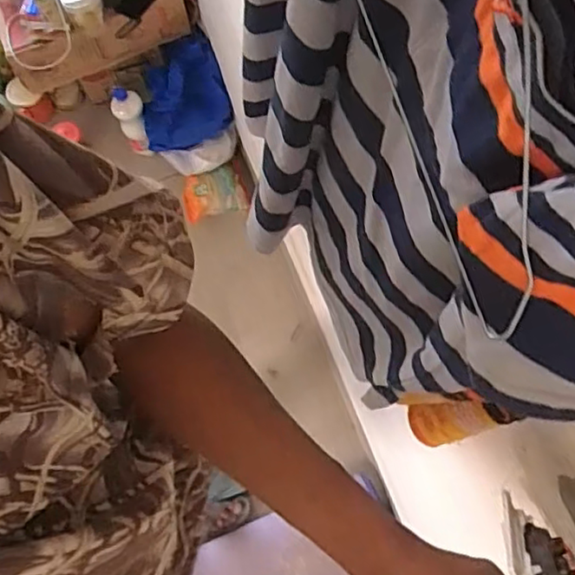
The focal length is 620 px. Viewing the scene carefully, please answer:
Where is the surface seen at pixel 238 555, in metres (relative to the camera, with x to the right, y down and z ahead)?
(-0.109, 0.563, 1.383)

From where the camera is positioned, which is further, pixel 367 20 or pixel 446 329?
pixel 446 329

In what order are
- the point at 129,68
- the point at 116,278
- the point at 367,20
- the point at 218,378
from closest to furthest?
the point at 116,278 → the point at 367,20 → the point at 218,378 → the point at 129,68

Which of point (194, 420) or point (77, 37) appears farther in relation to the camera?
point (77, 37)

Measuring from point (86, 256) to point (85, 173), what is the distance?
0.046 m

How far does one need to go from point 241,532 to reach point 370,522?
1.037 m

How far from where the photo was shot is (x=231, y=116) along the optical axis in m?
1.508

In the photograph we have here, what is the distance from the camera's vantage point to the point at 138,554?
43.9cm

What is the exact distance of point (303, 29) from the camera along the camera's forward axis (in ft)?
1.237

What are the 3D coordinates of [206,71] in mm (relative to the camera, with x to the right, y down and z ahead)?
(-200, -534, 1465)

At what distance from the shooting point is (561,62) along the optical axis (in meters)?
0.203

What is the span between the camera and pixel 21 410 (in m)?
0.246

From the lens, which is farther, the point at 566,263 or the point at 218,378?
the point at 218,378

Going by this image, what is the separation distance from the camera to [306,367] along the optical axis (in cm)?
148.1

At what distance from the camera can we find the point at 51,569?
31.2 cm

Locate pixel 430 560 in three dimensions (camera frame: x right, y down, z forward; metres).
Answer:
(0.094, 0.179, 0.441)

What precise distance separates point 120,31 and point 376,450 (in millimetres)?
1024

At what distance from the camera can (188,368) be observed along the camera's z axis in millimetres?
424

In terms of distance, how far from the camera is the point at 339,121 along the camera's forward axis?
0.456 meters

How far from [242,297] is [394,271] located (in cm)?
107.7

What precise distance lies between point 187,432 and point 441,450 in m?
0.757

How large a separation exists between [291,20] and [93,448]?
11.13 inches

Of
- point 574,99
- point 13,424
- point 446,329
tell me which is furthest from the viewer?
point 446,329
